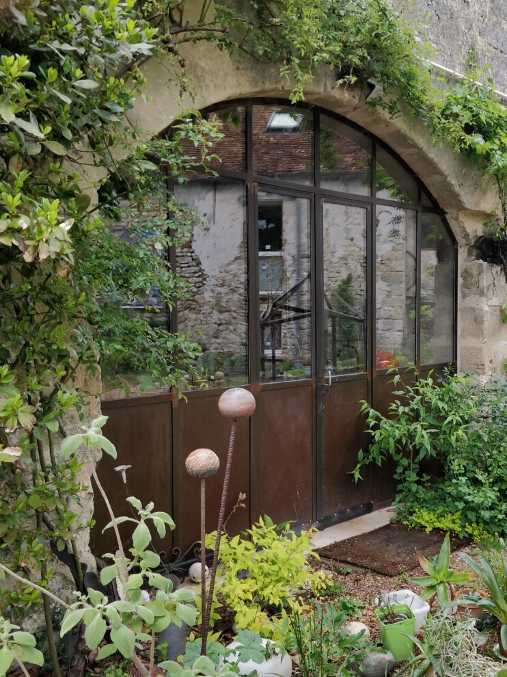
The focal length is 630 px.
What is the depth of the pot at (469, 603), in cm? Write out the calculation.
Endpoints: (453, 612), (484, 612)
Actual size ≈ 14.9 cm
Size in the image = 484 − 453 = 31 px
Depth = focal length × actual size ÷ size in the image = 630 × 14.9 ÷ 31 = 302.8 cm
